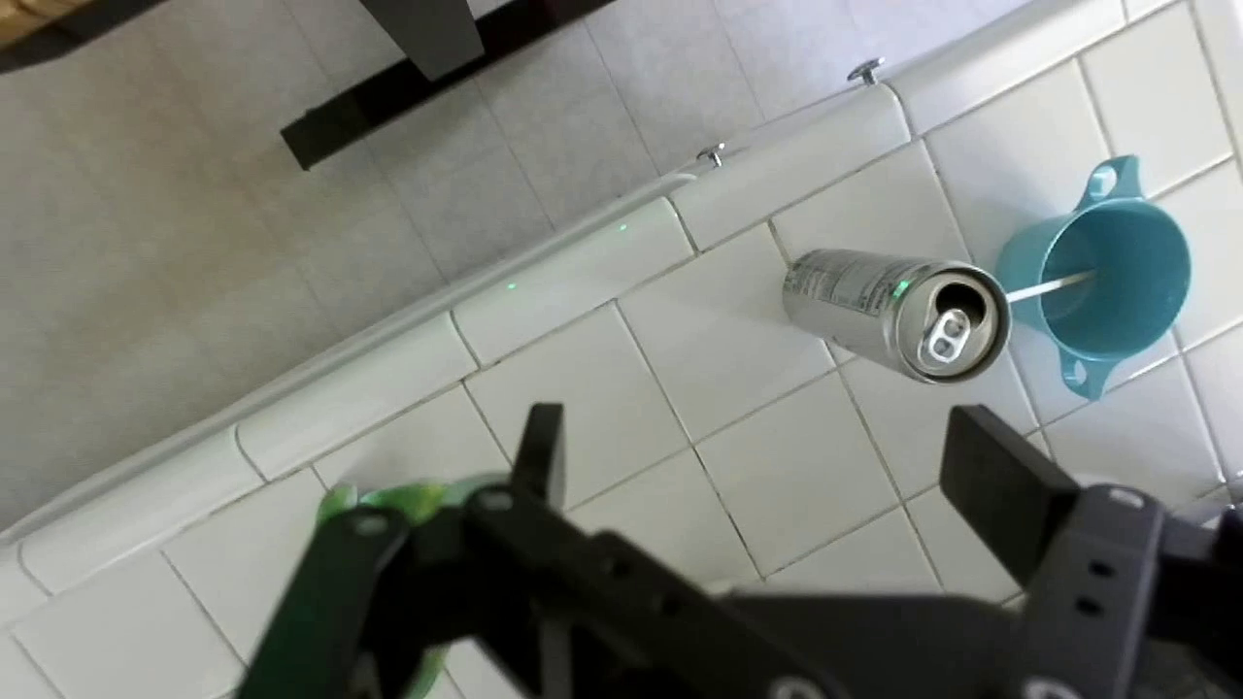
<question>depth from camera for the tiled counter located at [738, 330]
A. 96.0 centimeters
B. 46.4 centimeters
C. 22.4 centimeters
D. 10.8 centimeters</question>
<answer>B</answer>
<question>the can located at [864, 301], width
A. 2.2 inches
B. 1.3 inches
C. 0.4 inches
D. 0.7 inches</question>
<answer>A</answer>
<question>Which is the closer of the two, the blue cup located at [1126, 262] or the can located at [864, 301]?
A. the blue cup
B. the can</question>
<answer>B</answer>
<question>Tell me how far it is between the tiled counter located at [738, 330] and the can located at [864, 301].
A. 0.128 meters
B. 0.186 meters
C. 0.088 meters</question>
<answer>A</answer>
